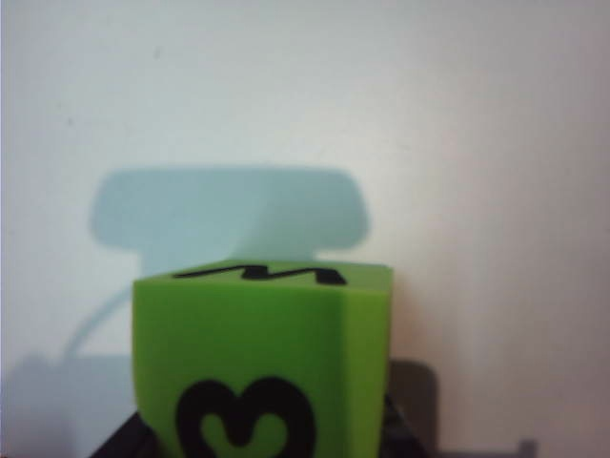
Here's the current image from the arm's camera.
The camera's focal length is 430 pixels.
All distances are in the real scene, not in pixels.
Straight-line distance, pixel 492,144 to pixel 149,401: 110 millimeters.
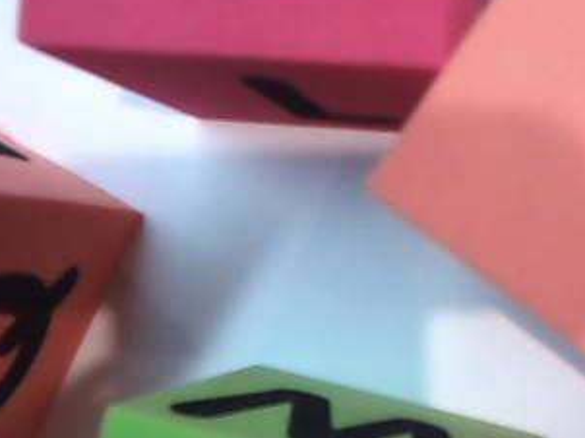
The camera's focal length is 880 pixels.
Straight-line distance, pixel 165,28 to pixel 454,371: 71 millimeters.
